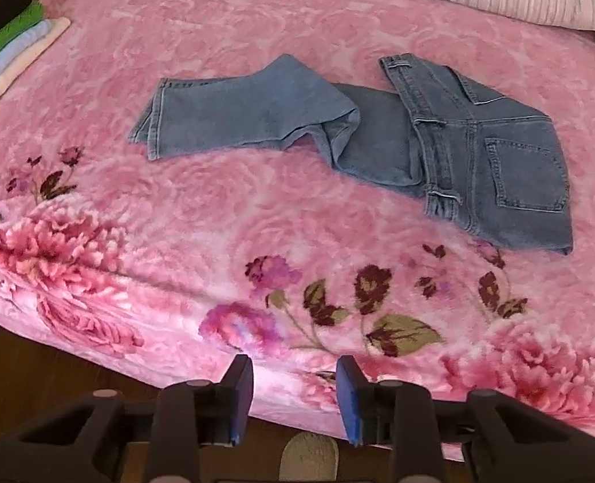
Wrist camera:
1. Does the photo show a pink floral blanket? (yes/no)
Yes.
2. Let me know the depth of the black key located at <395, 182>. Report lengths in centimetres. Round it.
Not visible.
